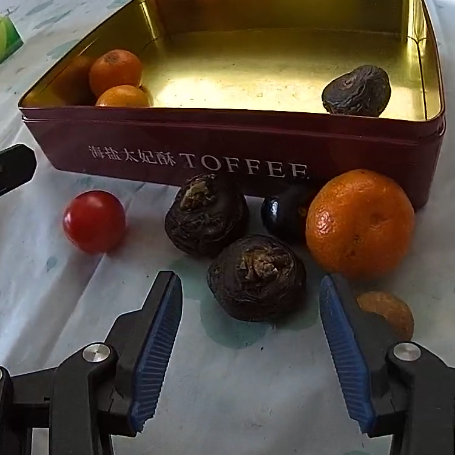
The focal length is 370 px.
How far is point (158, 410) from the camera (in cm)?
11.8
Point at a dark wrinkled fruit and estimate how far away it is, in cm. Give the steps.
Location: (207, 218)
Opposite edges: (172, 241), (239, 189)
Size in pixels = sqrt((239 - 172)^2 + (241 - 189)^2) = 85 px
Real size: about 3.6 cm
Distance from the camera = focal length * real size / size in pixels = 370 * 3.6 / 85 = 15.7 cm
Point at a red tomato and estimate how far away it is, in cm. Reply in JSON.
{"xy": [95, 215], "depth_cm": 15.9}
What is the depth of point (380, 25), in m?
0.27
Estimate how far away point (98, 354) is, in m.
0.07
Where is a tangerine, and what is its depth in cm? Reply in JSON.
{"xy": [361, 215], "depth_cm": 12.4}
